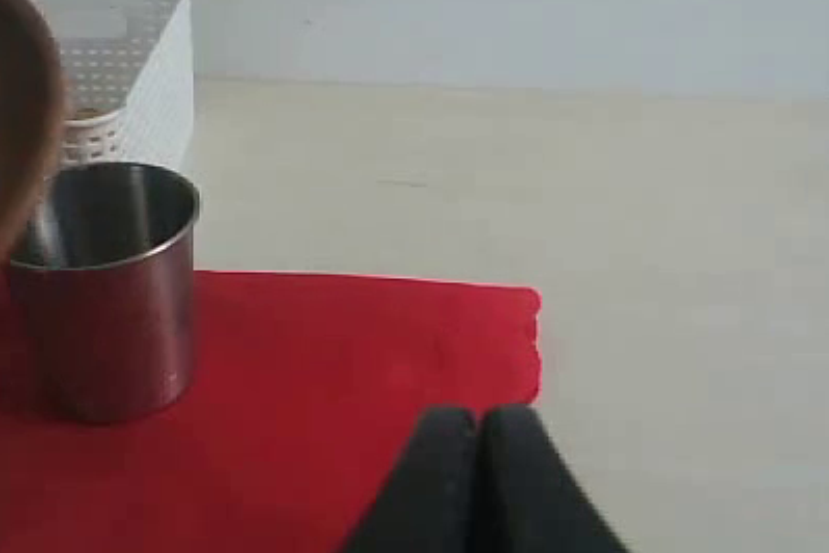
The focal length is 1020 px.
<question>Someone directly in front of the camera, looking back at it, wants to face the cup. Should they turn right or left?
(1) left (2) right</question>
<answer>(2) right</answer>
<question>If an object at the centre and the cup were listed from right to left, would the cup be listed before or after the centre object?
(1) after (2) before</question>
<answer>(1) after</answer>
